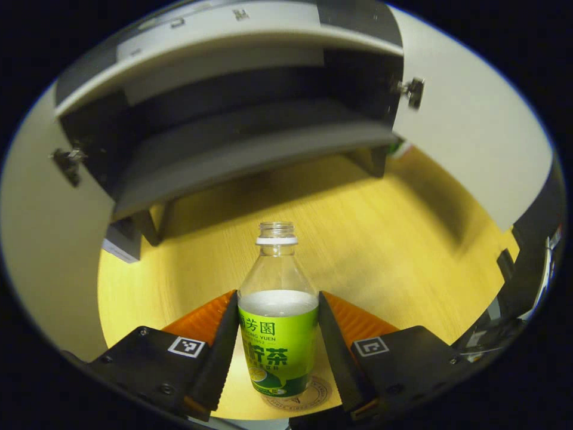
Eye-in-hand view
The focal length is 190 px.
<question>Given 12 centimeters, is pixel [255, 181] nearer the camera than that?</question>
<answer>No.</answer>
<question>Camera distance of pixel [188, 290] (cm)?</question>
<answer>17.2</answer>
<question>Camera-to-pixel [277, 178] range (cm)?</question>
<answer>28.0</answer>
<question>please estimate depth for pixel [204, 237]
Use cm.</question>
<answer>21.7</answer>
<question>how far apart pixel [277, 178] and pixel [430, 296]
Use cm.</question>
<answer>27.4</answer>
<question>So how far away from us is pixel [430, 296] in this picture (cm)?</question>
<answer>14.9</answer>
